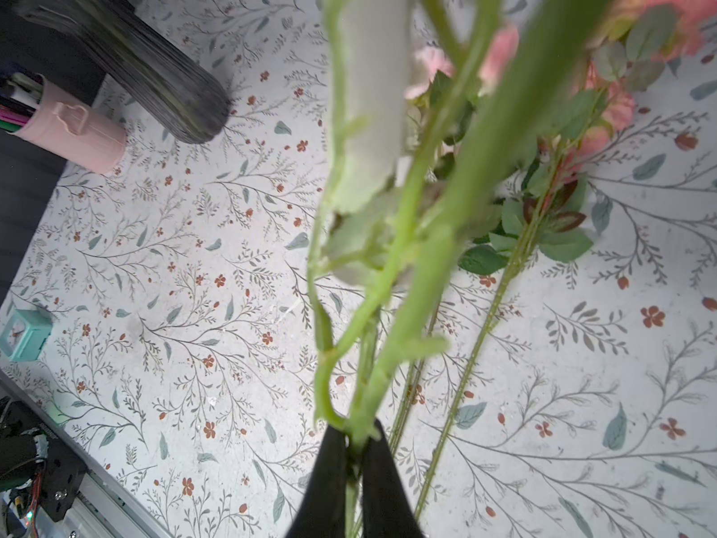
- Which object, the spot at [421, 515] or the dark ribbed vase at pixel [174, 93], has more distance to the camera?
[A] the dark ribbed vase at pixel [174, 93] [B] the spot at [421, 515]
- A
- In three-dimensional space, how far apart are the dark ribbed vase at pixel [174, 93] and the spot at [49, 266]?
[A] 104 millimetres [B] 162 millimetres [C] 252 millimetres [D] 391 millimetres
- D
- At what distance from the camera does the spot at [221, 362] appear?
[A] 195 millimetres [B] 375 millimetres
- B
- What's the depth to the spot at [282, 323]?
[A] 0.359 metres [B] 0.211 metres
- A
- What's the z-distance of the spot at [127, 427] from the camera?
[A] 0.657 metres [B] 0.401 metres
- B
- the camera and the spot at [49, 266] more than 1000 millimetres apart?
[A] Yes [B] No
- B
